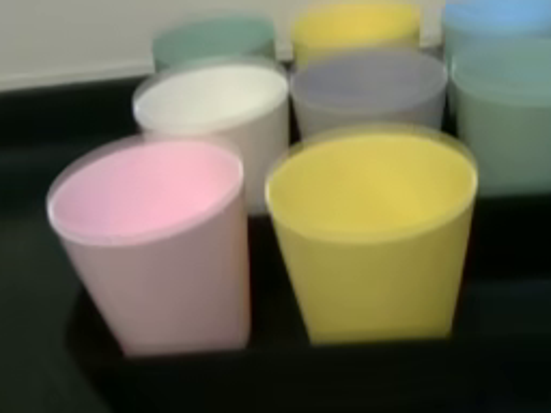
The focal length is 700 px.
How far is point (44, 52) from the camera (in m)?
0.472
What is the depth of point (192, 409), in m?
0.280
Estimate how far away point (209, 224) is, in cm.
24.9
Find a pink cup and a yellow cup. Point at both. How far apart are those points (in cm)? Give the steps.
Pink cup: at (147, 207), depth ≈ 28.4 cm
Yellow cup: at (373, 188), depth ≈ 28.2 cm
Difference in the image plane ≈ 9.2 cm
Depth difference = 28.4 - 28.2 = 0.2 cm
Total distance = sqrt(difference in the image plane^2 + depth difference^2) = sqrt(9.2^2 + 0.2^2) = 9.2 cm
